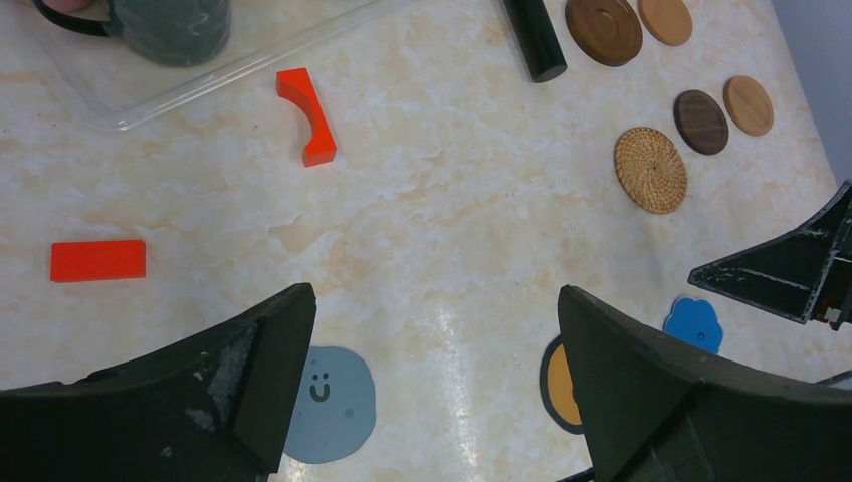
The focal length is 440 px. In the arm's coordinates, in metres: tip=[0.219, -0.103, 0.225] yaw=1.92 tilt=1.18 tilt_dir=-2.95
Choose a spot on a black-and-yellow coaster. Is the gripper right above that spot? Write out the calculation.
Black-and-yellow coaster: at (555, 376)
Going straight down, the gripper lands at: (339, 335)
Gap right in the image ≈ 0.200 m
Gap up in the image ≈ -0.032 m
Image right, in the arm's axes = (cos(yaw), sin(yaw)) = (cos(1.92), sin(1.92)) = (-0.342, 0.940)
Image up, in the arm's axes = (-sin(yaw), cos(yaw)) = (-0.940, -0.342)
Move = gap right × image right + gap up × image up = 0.200 × (-0.342, 0.940) + (-0.032) × (-0.940, -0.342) = (-0.038, 0.199) m
Goal = tip + move = (0.219, -0.103) + (-0.038, 0.199) = (0.181, 0.096) m
Distance to move = √((-0.038)² + 0.199²) = 0.203 m
Lined up (within 0.02 m)? 0.203 ≥ 0.02, so no
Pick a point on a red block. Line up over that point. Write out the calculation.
Red block: at (92, 260)
Going straight down, the gripper lands at: (339, 335)
Gap right in the image ≈ -0.169 m
Gap up in the image ≈ 0.044 m
Image right, in the arm's axes = (cos(yaw), sin(yaw)) = (cos(1.92), sin(1.92)) = (-0.342, 0.940)
Image up, in the arm's axes = (-sin(yaw), cos(yaw)) = (-0.940, -0.342)
Move = gap right × image right + gap up × image up = -0.169 × (-0.342, 0.940) + 0.044 × (-0.940, -0.342) = (0.016, -0.174) m
Goal = tip + move = (0.219, -0.103) + (0.016, -0.174) = (0.235, -0.277) m
Distance to move = √(0.016² + (-0.174)²) = 0.175 m
Already lined up (within 0.02 m)? 0.175 ≥ 0.02, so no
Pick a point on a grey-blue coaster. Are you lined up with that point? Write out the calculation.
Grey-blue coaster: at (333, 422)
Going straight down, the gripper lands at: (339, 335)
Gap right in the image ≈ -0.001 m
Gap up in the image ≈ -0.065 m
Image right, in the arm's axes = (cos(yaw), sin(yaw)) = (cos(1.92), sin(1.92)) = (-0.342, 0.940)
Image up, in the arm's axes = (-sin(yaw), cos(yaw)) = (-0.940, -0.342)
Move = gap right × image right + gap up × image up = -0.001 × (-0.342, 0.940) + (-0.065) × (-0.940, -0.342) = (0.061, 0.021) m
Goal = tip + move = (0.219, -0.103) + (0.061, 0.021) = (0.280, -0.082) m
Distance to move = √(0.061² + 0.021²) = 0.065 m
Lined up (within 0.02 m)? 0.065 ≥ 0.02, so no
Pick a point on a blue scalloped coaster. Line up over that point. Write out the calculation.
Blue scalloped coaster: at (690, 325)
Going straight down, the gripper lands at: (339, 335)
Gap right in the image ≈ 0.380 m
Gap up in the image ≈ 0.019 m
Image right, in the arm's axes = (cos(yaw), sin(yaw)) = (cos(1.92), sin(1.92)) = (-0.342, 0.940)
Image up, in the arm's axes = (-sin(yaw), cos(yaw)) = (-0.940, -0.342)
Move = gap right × image right + gap up × image up = 0.380 × (-0.342, 0.940) + 0.019 × (-0.940, -0.342) = (-0.148, 0.351) m
Goal = tip + move = (0.219, -0.103) + (-0.148, 0.351) = (0.071, 0.248) m
Distance to move = √((-0.148)² + 0.351²) = 0.381 m
Already lined up (within 0.02 m)? 0.381 ≥ 0.02, so no
